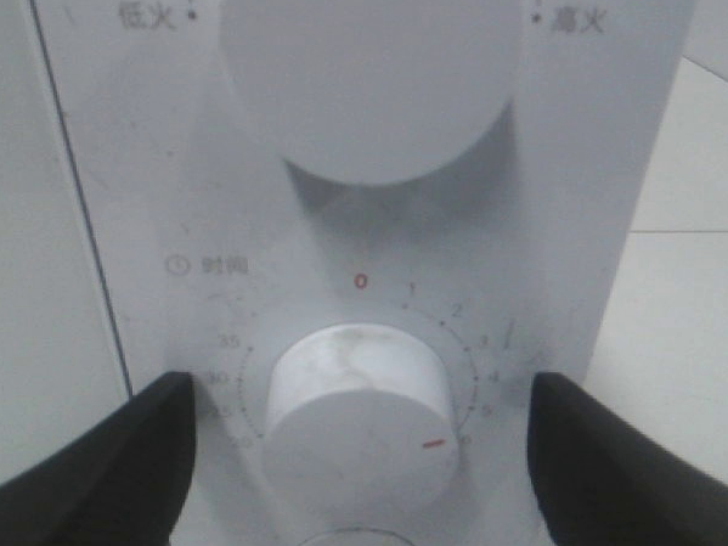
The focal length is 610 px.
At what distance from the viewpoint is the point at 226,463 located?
0.455ft

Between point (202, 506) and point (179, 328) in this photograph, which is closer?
point (179, 328)

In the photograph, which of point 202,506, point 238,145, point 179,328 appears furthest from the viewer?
point 202,506

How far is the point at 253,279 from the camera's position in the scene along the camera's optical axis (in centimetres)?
11.2

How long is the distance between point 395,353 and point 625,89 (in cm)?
5.9

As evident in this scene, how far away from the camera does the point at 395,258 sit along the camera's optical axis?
110 mm

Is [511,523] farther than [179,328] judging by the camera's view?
Yes

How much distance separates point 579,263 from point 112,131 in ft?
0.277

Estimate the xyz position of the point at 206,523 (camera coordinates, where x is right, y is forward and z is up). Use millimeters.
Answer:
(-39, 151, -61)

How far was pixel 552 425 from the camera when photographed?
11.2cm

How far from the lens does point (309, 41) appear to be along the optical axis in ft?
0.242

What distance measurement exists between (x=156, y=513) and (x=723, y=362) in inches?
11.82

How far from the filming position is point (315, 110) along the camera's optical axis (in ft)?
0.258

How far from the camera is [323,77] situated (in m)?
0.076

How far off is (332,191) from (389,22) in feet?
0.113

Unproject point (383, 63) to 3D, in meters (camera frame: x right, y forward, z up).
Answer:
(0.002, 0.076, 0.026)

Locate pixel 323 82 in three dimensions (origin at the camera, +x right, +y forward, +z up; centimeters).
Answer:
(-0.5, 7.7, 2.4)

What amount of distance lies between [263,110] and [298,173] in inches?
0.84

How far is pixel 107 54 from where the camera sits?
0.090 meters

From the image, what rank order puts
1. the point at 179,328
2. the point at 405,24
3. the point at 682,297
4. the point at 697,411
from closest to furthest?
the point at 405,24 → the point at 179,328 → the point at 697,411 → the point at 682,297

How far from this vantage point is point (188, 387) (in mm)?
111

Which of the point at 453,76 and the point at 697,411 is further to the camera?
the point at 697,411

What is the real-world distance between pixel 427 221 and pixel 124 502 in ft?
0.209
